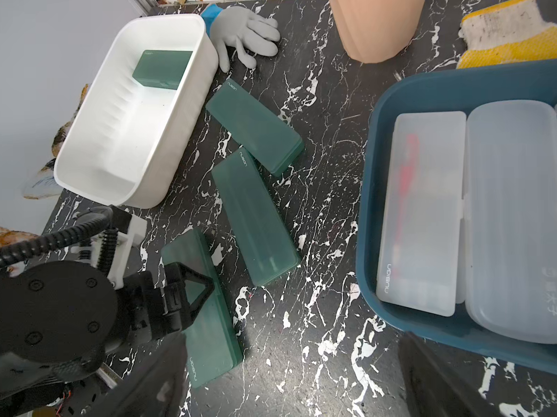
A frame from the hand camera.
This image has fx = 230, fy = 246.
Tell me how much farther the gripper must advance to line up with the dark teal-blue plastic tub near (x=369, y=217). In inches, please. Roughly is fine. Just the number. 6
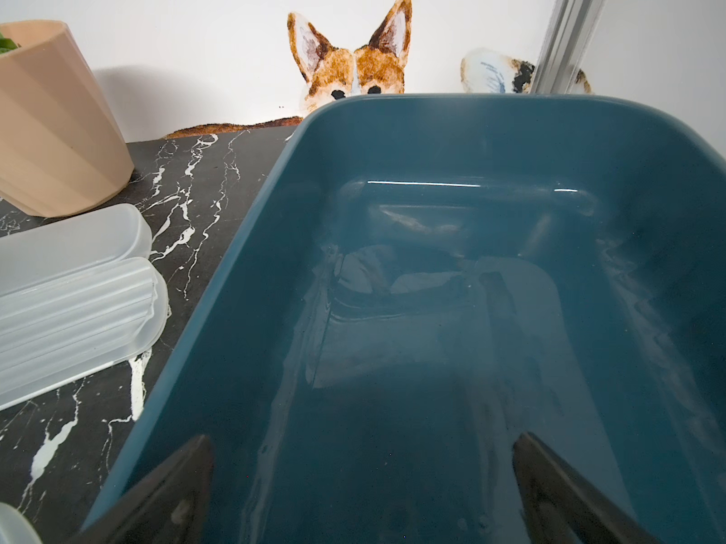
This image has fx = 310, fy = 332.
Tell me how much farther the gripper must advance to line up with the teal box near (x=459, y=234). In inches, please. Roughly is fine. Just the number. 6
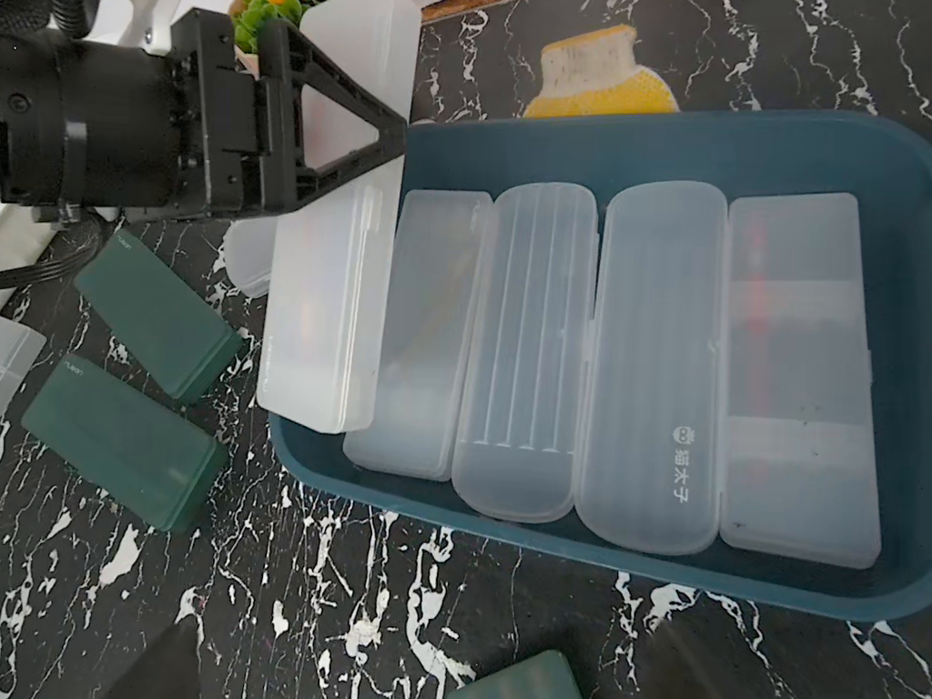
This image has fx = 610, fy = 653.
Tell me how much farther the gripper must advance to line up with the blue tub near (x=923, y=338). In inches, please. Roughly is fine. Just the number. 8
